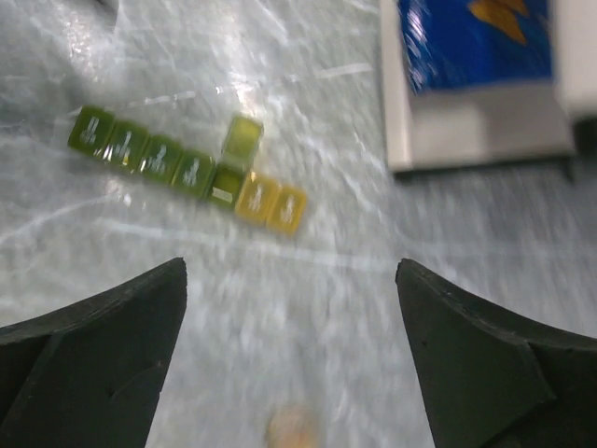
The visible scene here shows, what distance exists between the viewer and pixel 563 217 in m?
0.416

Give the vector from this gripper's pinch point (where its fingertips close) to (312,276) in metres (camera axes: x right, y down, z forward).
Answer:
(0.012, 0.036, 0.214)

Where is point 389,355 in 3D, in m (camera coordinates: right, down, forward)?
(0.087, 0.138, 0.379)

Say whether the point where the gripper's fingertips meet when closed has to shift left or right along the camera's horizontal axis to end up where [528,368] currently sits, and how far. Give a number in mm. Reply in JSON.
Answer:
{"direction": "right", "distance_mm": 44}

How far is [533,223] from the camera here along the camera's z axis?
40.9 centimetres

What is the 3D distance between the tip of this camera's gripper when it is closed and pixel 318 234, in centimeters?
21.6

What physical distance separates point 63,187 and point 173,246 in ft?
0.353

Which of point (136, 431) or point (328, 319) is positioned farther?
point (328, 319)

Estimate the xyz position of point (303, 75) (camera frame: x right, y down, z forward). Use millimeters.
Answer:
(-2, -145, 361)

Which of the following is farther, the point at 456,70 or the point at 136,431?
the point at 456,70

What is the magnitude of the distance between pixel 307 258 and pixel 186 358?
0.148m

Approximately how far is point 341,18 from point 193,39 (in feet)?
0.486

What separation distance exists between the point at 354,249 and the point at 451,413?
0.277 metres

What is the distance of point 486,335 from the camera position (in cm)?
7.8

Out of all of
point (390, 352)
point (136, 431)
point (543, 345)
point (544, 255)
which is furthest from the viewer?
point (544, 255)

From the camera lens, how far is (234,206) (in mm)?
326

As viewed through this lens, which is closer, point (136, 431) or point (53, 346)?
point (53, 346)

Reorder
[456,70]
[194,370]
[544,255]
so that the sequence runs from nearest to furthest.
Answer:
[456,70] < [194,370] < [544,255]

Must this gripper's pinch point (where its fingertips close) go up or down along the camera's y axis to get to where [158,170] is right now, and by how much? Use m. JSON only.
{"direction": "up", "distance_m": 0.063}

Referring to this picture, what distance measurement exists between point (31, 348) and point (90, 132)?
288mm

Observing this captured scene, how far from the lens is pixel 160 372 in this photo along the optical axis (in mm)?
124

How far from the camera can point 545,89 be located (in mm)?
380

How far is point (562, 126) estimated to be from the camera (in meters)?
0.384

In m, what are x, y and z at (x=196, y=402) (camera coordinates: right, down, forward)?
(-0.103, 0.170, 0.344)

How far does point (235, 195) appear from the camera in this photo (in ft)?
1.080

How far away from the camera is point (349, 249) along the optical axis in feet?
1.215

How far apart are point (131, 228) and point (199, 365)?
0.468 feet
